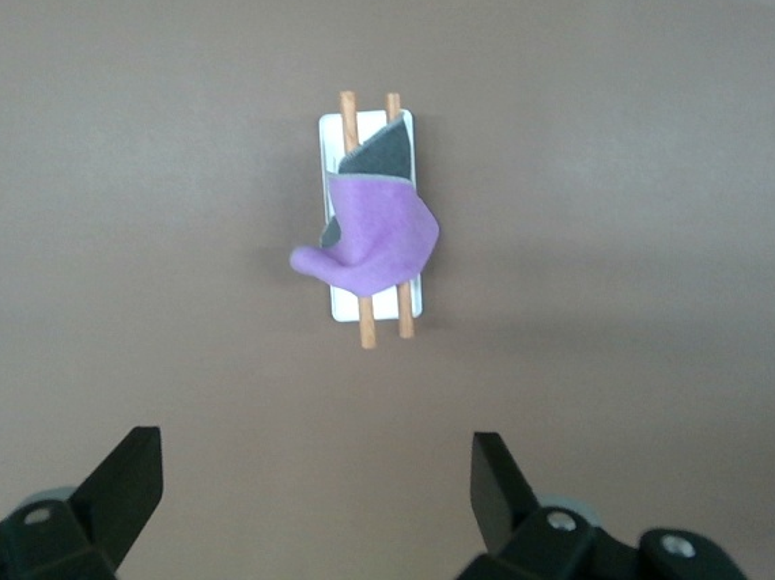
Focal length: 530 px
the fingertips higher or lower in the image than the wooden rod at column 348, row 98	lower
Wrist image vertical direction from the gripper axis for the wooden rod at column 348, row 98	up
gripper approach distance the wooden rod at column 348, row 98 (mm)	334
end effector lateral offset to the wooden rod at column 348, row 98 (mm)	8 right
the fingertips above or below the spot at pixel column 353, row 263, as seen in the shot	below
